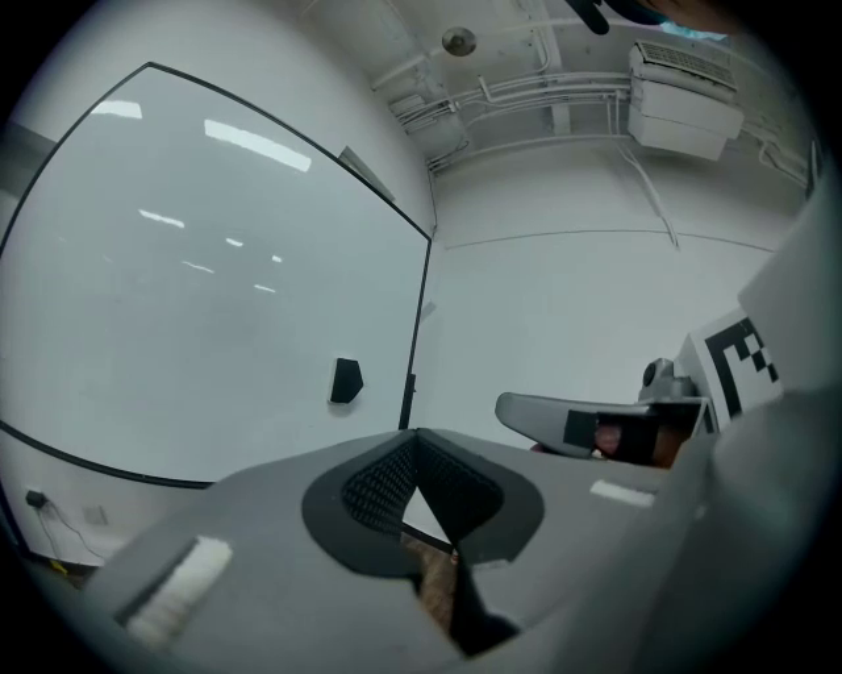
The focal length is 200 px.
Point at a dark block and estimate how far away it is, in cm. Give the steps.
Location: (345, 381)
Edge pixels: (343, 403), (351, 360)
Size in the image = √((351 - 343)² + (403 - 360)²) = 44 px
Physical size ≈ 10.9 cm
Depth = focal length × physical size / size in the image = 200 × 10.9 / 44 = 49.5 cm
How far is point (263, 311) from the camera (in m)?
0.350
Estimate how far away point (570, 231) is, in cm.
105.4
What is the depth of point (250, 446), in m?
0.307
